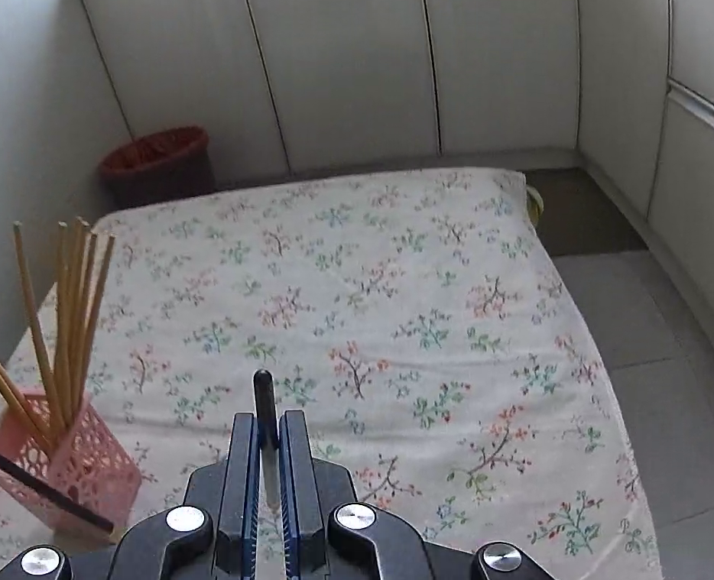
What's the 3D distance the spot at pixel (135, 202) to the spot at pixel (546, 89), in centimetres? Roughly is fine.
103 centimetres

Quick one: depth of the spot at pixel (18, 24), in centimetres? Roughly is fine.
63 centimetres

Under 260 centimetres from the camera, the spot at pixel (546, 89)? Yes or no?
yes

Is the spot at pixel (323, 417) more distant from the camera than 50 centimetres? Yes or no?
no

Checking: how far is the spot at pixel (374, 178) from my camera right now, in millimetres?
630 millimetres

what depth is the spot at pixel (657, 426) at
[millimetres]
628 millimetres

